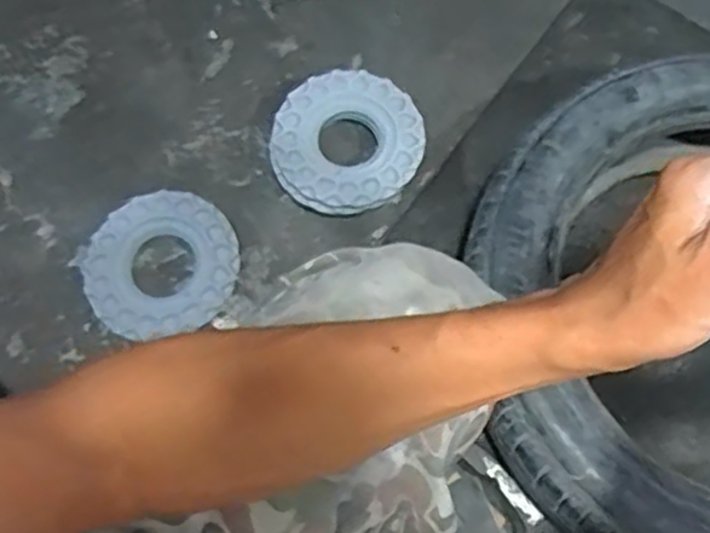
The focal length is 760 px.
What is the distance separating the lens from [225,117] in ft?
3.073

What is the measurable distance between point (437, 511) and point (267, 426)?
0.140 metres

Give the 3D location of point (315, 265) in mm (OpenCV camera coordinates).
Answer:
(-23, -2, 472)

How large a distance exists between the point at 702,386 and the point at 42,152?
0.794 m

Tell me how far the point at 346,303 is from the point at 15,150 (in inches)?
26.69

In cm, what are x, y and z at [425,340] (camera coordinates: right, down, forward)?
(3.2, 3.2, 34.5)

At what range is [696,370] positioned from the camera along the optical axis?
2.568 feet

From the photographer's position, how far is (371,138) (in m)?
0.908

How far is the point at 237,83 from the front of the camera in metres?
0.953

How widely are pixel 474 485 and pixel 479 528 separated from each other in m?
0.040

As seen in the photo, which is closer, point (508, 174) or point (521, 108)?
point (508, 174)

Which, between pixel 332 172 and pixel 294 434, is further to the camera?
pixel 332 172

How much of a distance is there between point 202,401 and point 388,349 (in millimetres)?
86

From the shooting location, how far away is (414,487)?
429 millimetres

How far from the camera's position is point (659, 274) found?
12.12 inches

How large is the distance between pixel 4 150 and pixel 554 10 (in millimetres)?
708

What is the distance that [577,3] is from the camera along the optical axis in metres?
0.950

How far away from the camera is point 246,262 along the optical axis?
0.862 m

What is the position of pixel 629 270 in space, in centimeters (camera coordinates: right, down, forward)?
(11.6, 0.1, 31.7)

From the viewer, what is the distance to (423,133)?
0.850 meters

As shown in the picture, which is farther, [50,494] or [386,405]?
[386,405]

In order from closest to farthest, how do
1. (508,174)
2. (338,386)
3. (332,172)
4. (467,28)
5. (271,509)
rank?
(338,386) < (271,509) < (508,174) < (332,172) < (467,28)

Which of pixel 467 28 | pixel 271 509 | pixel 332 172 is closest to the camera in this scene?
pixel 271 509
